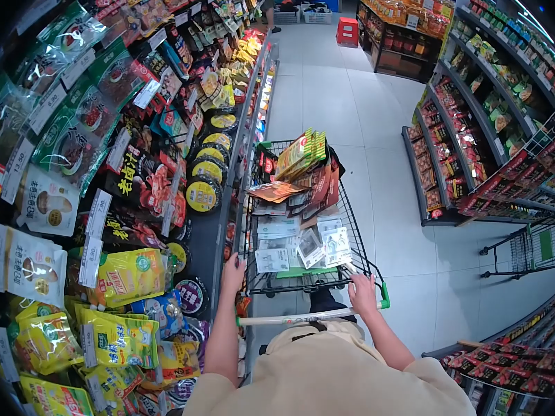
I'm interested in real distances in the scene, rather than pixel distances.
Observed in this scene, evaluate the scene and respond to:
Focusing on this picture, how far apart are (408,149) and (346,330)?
76.56 inches

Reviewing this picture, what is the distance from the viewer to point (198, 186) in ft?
3.34

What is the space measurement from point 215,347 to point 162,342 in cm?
29.0

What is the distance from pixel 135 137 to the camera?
591 millimetres

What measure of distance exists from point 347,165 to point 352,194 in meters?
0.30

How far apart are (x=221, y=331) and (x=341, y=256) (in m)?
0.62

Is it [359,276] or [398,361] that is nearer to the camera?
[398,361]

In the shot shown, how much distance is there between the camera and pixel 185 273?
1.01m

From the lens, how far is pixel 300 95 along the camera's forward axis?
2266mm

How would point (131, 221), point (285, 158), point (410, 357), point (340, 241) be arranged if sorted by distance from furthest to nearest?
point (285, 158) → point (340, 241) → point (131, 221) → point (410, 357)

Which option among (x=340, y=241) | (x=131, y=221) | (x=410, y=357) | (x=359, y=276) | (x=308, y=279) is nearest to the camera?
(x=410, y=357)

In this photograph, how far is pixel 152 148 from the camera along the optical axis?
2.488 ft

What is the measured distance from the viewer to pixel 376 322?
0.48 meters

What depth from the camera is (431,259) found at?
1.50 metres

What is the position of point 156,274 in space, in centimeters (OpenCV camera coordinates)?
(-32.9, 17.7, 48.9)

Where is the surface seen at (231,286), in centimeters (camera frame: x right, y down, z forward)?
(-14.0, 23.7, 60.6)

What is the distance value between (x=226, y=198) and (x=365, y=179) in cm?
128.8

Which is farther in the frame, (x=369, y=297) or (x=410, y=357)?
(x=369, y=297)

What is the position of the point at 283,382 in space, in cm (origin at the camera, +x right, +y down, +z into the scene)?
(0.8, 27.8, 25.5)

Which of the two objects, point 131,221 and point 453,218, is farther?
point 453,218

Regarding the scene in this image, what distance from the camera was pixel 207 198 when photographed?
1.04m

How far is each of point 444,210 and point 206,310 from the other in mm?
1834

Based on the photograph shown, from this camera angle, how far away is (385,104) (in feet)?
7.03
